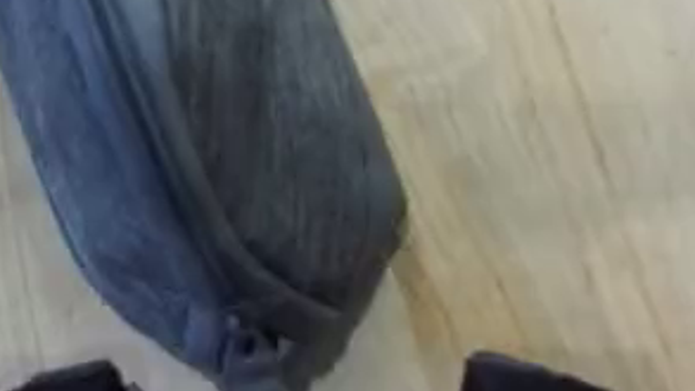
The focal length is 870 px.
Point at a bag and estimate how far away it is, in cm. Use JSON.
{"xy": [169, 46], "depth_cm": 15.3}
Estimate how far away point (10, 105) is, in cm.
24.4
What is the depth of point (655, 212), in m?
0.23
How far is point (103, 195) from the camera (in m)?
0.17
